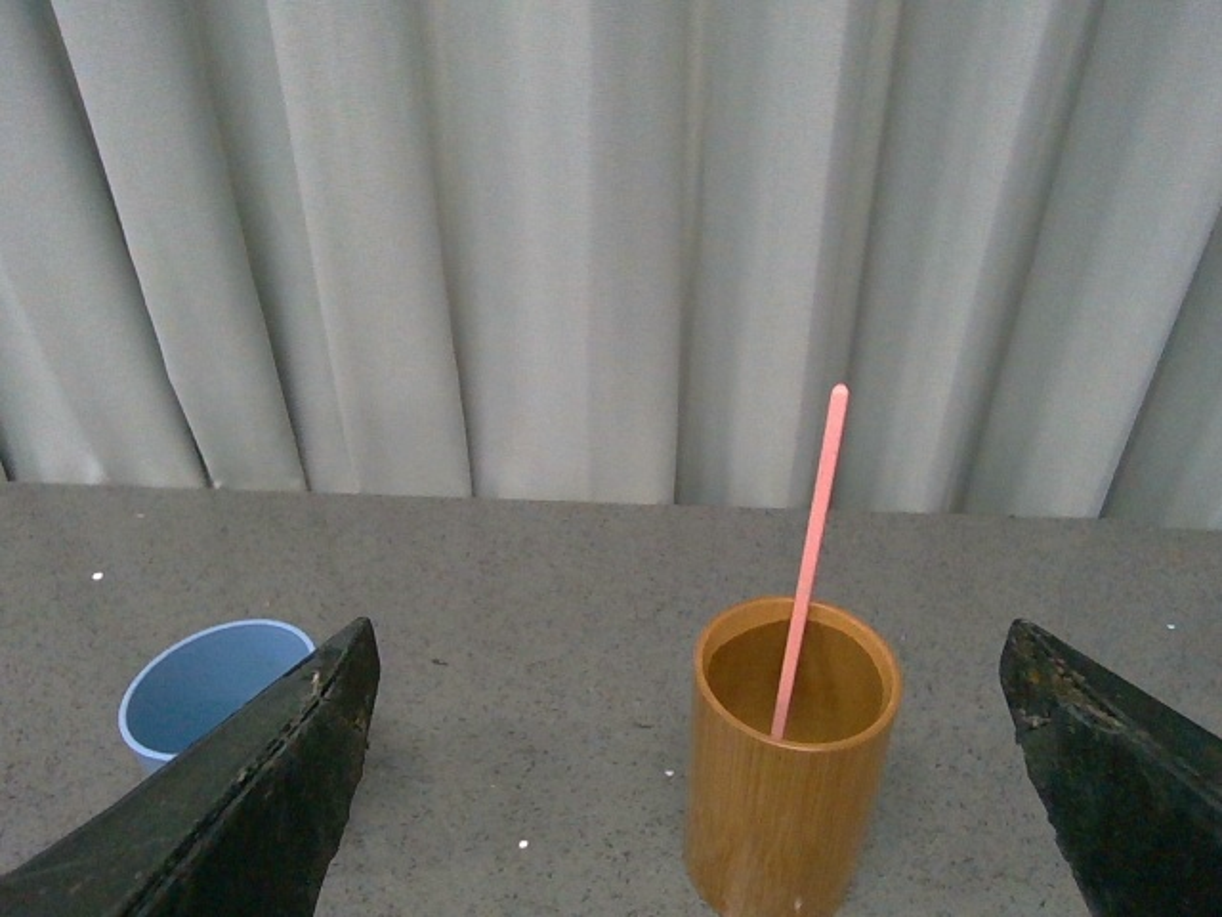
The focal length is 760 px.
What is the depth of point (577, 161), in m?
0.489
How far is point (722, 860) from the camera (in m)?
0.321
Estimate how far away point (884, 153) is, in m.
0.531
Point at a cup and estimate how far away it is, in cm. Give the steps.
Location: (778, 810)
Endpoints: (691, 753), (882, 764)
Size in the image = √((882 - 691)² + (764 - 753)²) = 191 px
True size ≈ 7.3 cm
Depth = focal length · true size / size in the image = 760 · 7.3 / 191 = 29.0 cm
